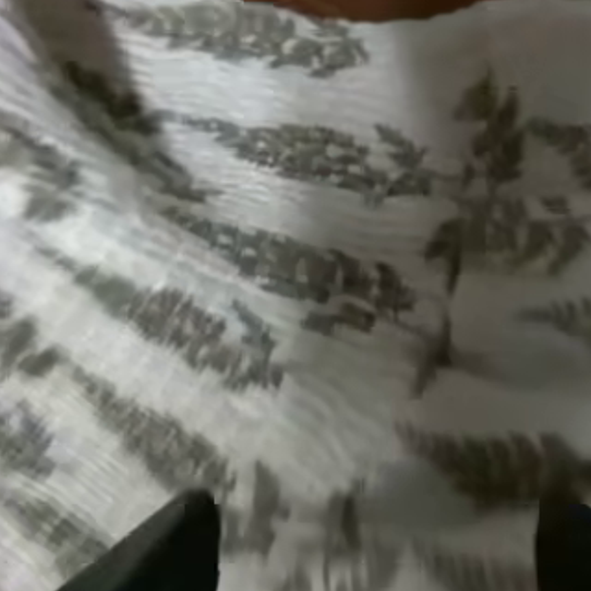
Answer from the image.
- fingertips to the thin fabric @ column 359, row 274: 4.3 inches
